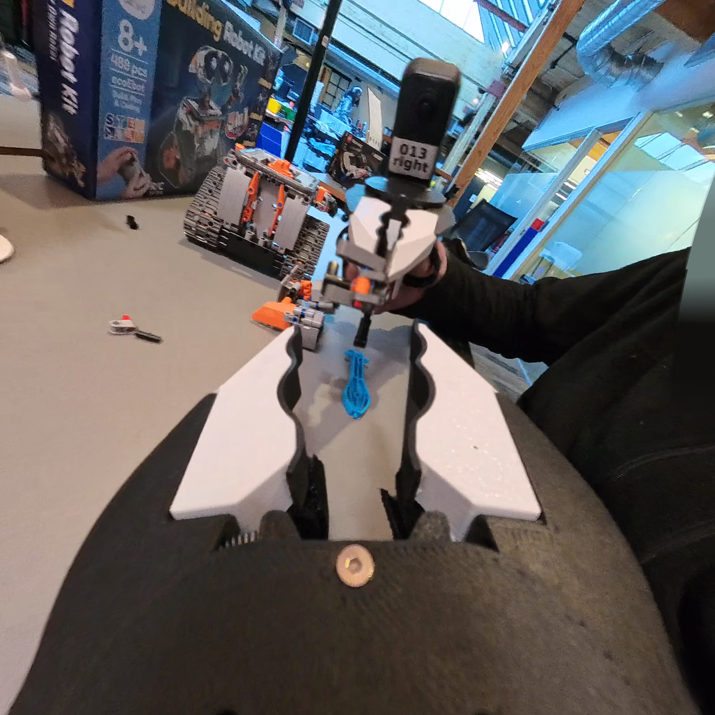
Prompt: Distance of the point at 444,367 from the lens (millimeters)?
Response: Somewhere near 103 millimeters.

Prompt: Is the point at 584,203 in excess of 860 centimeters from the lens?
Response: no

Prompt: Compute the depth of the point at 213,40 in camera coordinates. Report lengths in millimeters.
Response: Its depth is about 352 millimeters.

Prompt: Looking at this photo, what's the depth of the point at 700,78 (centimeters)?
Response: 261.3 centimeters.

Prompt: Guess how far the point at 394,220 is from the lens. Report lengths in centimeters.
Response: Its depth is about 26.8 centimeters.

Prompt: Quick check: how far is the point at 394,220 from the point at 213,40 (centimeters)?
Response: Somewhere around 33.2 centimeters.

